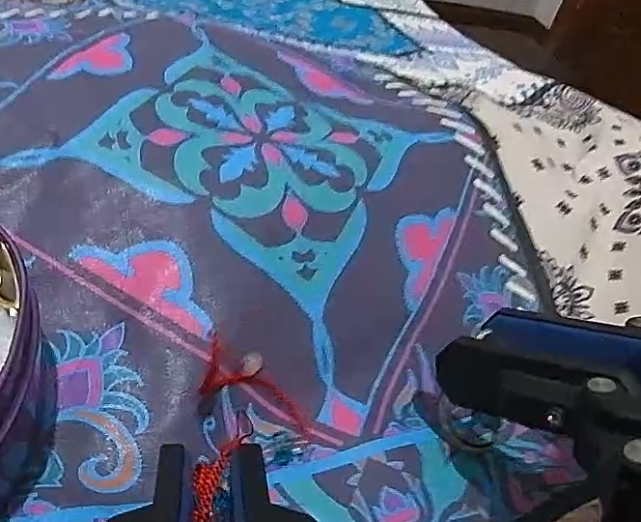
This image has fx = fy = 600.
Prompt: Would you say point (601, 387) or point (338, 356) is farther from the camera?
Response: Point (338, 356)

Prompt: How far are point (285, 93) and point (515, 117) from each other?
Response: Roughly 117 mm

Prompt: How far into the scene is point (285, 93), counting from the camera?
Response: Roughly 214 mm

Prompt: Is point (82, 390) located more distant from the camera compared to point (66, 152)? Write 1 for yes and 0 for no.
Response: 0

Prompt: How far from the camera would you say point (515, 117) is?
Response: Roughly 265 mm

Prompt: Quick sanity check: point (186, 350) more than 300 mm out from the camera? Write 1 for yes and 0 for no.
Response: 0

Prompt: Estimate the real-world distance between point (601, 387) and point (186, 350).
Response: Roughly 99 mm

